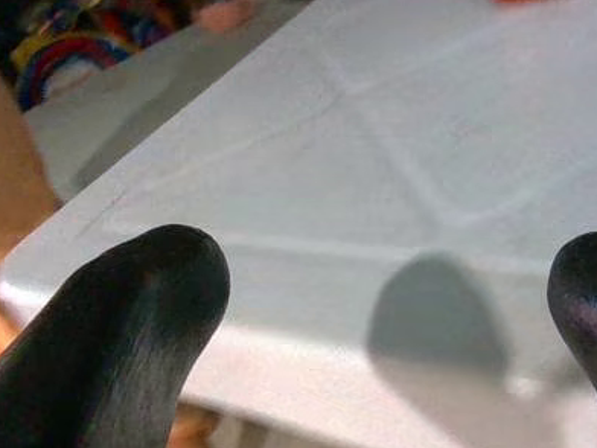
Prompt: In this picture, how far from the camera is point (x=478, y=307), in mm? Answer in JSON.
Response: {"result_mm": 137}

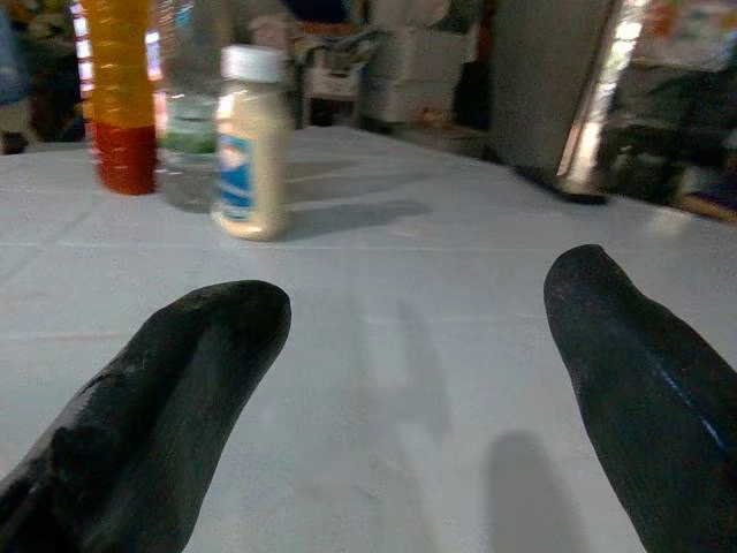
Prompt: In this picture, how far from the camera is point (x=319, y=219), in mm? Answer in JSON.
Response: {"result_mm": 402}

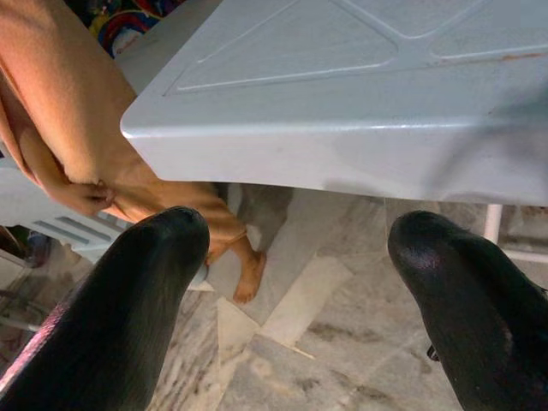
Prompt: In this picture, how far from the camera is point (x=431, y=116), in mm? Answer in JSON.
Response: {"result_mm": 108}

